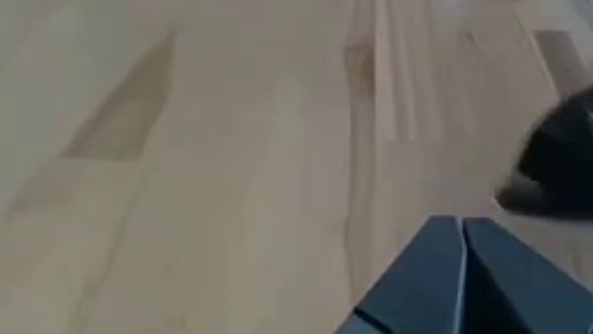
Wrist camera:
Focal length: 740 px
Is the gap between the camera and pixel <170, 115> smaller than 15 cm? (Y/N)

N

What's the camera's distance to pixel <378, 152>? (Unit: centimetres) Tell me briefly.

30.6 cm, roughly.

closer one? pixel <440, 117> / pixel <429, 268>
Answer in a sentence.

Pixel <429, 268> is the nearer one.

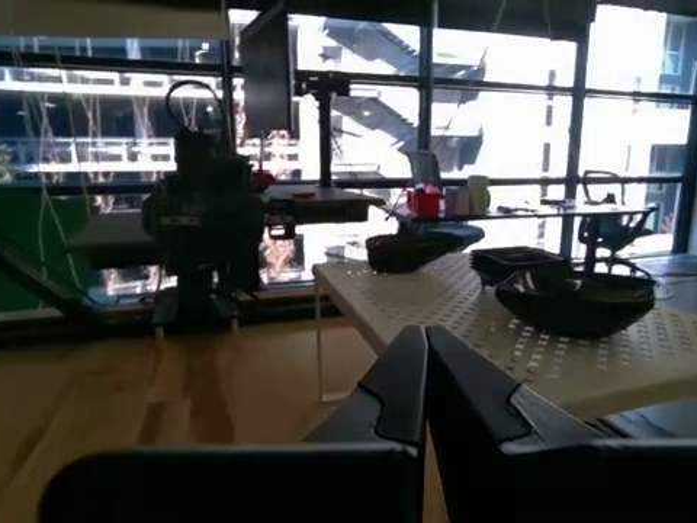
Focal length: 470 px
Is the gap between the camera and pixel <648, 60> smaller than 700 cm? (Y/N)

Y

What's the camera's distance to pixel <522, 215>? (Unit: centimetres) Tell me briefly.

271.2 cm, roughly.

closer one? pixel <691, 361> / pixel <526, 420>
Answer in a sentence.

Pixel <526, 420> is the nearer one.

